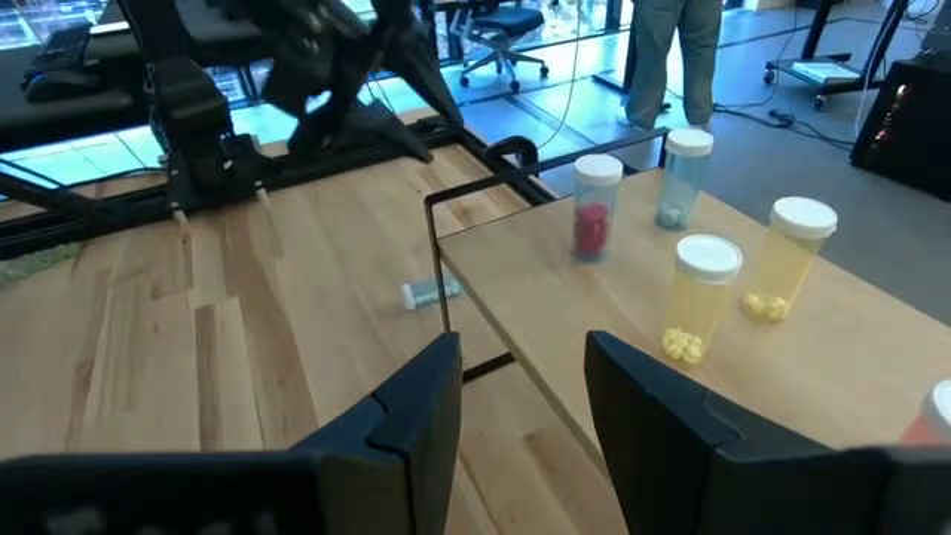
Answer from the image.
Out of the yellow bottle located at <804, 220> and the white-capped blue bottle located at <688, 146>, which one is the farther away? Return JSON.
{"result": "white-capped blue bottle"}

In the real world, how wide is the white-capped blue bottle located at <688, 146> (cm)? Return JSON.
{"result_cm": 2.4}

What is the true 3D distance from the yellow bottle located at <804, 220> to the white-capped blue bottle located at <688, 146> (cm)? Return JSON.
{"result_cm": 8.7}

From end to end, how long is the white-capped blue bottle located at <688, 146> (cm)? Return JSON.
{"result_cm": 6.6}

